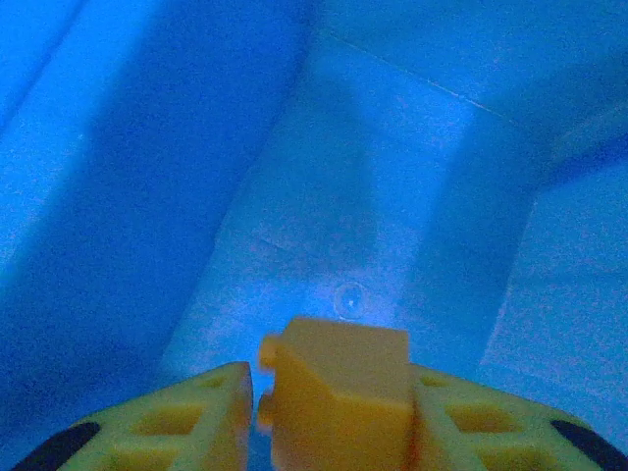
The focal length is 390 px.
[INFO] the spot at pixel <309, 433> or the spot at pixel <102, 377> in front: the spot at pixel <309, 433>
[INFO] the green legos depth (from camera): not in the image
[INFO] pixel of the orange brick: <339, 388>
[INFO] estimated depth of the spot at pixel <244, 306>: 16 centimeters
